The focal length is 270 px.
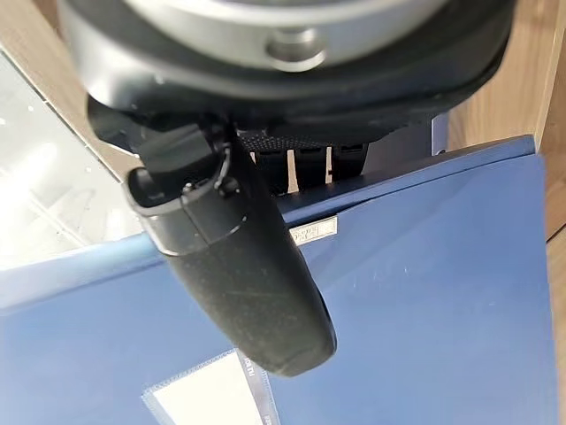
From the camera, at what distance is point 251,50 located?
0.044 m

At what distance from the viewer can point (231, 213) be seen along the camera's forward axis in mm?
62

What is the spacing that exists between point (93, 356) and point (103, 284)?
0.120 feet

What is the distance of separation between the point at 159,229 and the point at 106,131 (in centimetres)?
2.5

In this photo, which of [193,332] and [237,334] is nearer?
[237,334]

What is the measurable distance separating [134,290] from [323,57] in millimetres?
109

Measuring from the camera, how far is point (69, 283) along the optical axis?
0.107 meters

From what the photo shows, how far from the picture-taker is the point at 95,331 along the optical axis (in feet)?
0.376

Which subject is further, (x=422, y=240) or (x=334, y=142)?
(x=422, y=240)

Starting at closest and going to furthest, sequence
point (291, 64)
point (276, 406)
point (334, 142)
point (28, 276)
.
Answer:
point (291, 64)
point (334, 142)
point (28, 276)
point (276, 406)

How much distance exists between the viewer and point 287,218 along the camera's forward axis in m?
0.106

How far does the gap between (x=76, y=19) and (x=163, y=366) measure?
5.14 inches

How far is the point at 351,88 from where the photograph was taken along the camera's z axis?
0.168ft

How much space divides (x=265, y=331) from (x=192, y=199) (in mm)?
45

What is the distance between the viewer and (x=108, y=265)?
0.107 meters

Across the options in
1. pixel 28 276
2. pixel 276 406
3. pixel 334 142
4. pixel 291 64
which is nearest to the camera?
pixel 291 64

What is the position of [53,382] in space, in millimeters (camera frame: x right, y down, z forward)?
(-100, 71, 118)

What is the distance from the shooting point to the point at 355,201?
112 mm

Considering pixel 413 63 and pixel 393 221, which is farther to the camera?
pixel 393 221

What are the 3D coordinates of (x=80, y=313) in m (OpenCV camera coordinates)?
(-0.082, 0.038, 0.111)

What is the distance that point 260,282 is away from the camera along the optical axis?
7.1 centimetres

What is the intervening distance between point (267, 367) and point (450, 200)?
0.106 m

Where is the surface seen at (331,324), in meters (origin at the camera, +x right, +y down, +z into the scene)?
(0.017, 0.034, 0.090)
